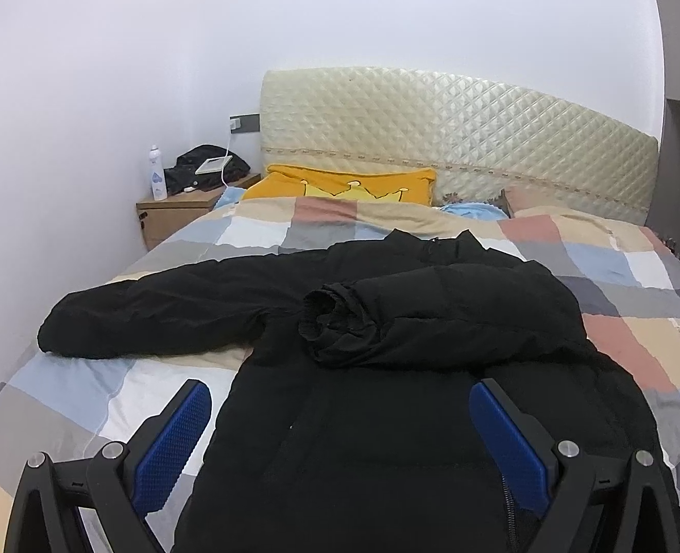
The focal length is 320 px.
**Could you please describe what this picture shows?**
A black padded jacket is spread out on a bed with a multicoloured patchwork-style cover, one sleeve folded across its front, while two gripper jaws with blue pads reach in from the bottom of the view.

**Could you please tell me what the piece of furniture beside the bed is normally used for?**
It is normally used to keep small items within easy reach of someone in bed.

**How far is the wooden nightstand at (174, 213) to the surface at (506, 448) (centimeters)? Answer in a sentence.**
distance from the wooden nightstand at (174, 213) to the surface at (506, 448) is roughly 127.8 centimeters

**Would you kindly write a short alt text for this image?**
Robot grippers poised over a dark coat laid out on a bed.

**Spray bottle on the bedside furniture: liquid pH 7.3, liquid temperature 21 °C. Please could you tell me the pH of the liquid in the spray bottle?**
pH 7.3

